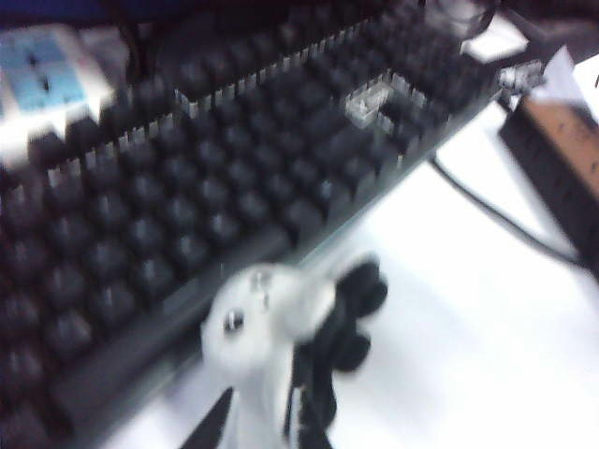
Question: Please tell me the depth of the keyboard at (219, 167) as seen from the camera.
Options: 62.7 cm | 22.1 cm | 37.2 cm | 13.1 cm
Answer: 22.1 cm

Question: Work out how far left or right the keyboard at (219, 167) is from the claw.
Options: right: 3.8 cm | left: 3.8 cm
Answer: left: 3.8 cm

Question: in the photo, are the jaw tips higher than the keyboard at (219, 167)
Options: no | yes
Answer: no

